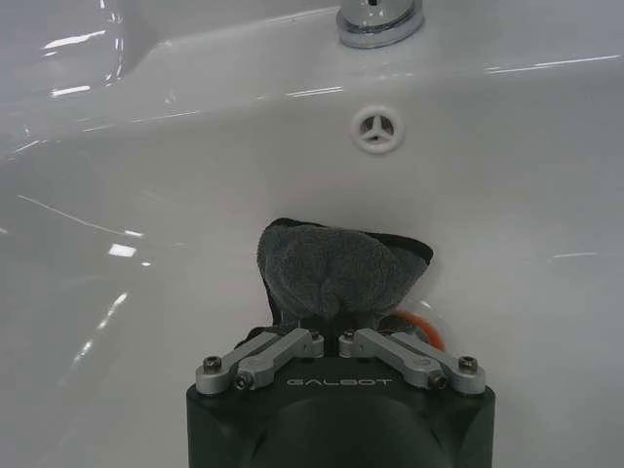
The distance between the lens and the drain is 20.5 centimetres.
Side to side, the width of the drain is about 2.8 centimetres.
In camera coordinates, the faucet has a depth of 19.9 centimetres.
